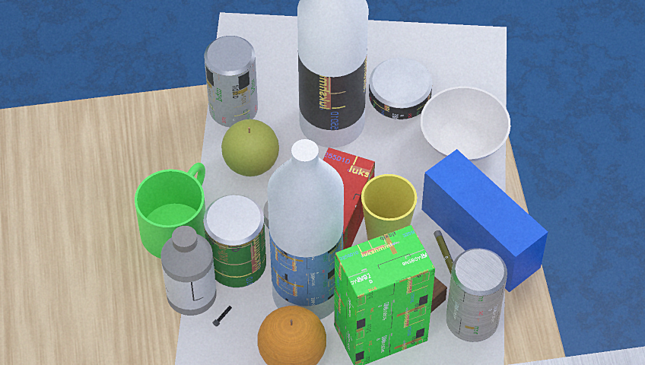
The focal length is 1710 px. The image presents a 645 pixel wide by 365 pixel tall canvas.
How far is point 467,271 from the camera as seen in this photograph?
203.3cm

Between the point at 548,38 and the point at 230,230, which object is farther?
the point at 548,38

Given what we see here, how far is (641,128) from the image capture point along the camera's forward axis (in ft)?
11.14

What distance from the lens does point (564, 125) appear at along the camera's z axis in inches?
133.80

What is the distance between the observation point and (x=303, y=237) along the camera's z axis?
1970 mm

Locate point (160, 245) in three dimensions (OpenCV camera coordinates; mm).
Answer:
(-204, 80, 2159)

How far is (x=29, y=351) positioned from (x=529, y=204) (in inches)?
55.71

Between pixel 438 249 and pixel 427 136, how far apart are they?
0.16 metres

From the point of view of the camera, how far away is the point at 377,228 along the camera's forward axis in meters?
2.12

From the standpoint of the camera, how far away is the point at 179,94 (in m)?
2.33

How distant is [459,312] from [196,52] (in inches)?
61.08

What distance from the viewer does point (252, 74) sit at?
2.23 m

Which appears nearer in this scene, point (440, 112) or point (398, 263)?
point (398, 263)

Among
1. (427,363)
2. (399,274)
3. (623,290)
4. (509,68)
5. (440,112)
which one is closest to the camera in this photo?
(399,274)

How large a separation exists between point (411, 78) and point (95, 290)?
51.0 cm

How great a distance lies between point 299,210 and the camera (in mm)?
1935

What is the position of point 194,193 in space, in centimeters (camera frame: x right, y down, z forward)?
(-16.4, 1.4, 218.8)
